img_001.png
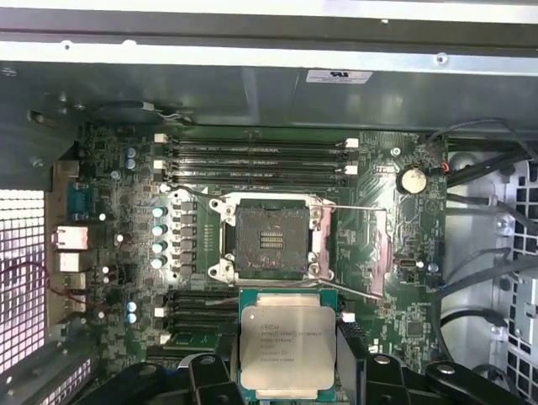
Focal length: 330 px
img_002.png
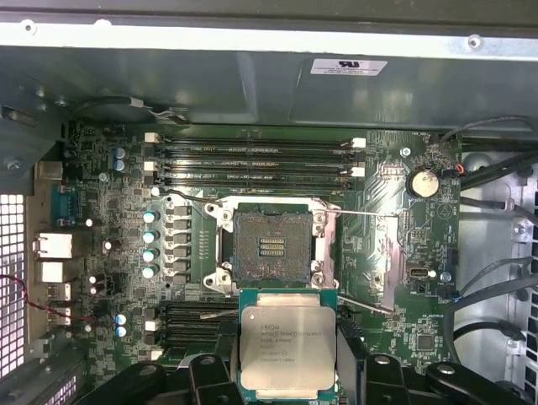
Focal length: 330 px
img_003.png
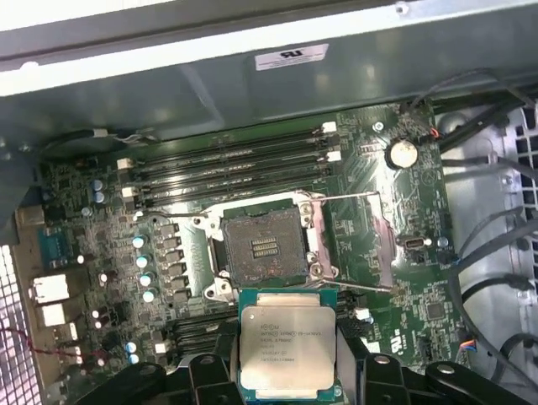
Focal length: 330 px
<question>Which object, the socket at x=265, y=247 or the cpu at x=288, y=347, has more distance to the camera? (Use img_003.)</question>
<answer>The socket</answer>
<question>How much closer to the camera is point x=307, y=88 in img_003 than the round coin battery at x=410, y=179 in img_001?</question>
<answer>7.7 centimetres</answer>
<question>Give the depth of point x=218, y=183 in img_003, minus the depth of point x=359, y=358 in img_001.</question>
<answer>14.1 centimetres</answer>
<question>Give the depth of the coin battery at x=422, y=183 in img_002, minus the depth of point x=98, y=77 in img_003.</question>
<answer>14.6 centimetres</answer>
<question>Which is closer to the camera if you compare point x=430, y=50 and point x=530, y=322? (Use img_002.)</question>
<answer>Point x=430, y=50</answer>
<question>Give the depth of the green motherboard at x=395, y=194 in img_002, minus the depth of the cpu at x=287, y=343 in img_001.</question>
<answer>11.0 centimetres</answer>
